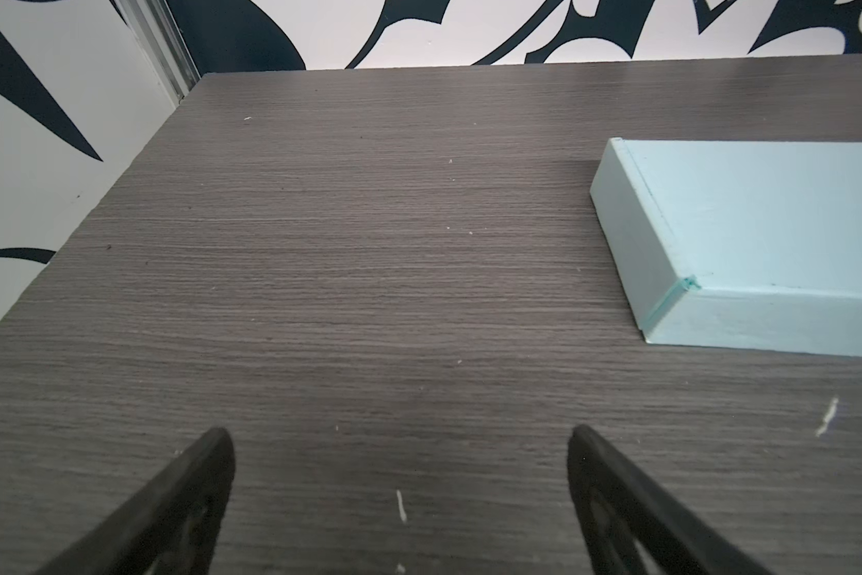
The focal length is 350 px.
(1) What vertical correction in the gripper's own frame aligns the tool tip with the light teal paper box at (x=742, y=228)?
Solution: up: 2.4 centimeters
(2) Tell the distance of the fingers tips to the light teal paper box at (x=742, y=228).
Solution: 19.1 centimeters
